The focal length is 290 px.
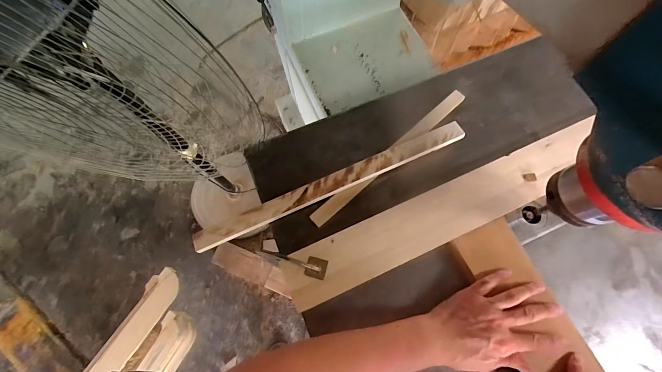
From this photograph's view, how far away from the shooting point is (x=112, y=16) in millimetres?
1257

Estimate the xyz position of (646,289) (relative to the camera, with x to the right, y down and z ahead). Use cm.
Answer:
(47.3, 15.6, 43.7)

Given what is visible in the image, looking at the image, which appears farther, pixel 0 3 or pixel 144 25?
pixel 144 25

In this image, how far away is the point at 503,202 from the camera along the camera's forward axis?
17.78 inches

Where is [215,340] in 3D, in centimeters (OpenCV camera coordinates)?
(-50.7, 68.2, 128.6)

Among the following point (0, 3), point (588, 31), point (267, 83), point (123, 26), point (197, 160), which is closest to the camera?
point (588, 31)

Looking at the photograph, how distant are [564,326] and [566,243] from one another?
0.433 feet

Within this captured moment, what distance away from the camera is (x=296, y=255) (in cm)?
43.6

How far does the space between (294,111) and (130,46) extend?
82.8 cm

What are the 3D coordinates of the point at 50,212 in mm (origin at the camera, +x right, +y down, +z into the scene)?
(-1435, 133, 1491)

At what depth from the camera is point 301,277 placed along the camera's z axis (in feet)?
1.385

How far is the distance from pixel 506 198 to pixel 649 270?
24.4cm

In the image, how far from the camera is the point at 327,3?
84.4 centimetres

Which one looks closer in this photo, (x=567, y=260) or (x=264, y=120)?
(x=567, y=260)

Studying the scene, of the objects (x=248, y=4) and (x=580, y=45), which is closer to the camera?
(x=580, y=45)

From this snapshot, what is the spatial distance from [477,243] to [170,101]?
176.0 centimetres

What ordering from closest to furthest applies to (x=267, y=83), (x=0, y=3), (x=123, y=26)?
(x=0, y=3) < (x=123, y=26) < (x=267, y=83)

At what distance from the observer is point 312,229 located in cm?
47.1

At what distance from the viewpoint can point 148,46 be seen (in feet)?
4.828

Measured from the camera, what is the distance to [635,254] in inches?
18.01

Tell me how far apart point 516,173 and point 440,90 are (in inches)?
7.65

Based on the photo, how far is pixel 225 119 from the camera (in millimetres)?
1616

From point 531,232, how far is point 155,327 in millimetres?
1237
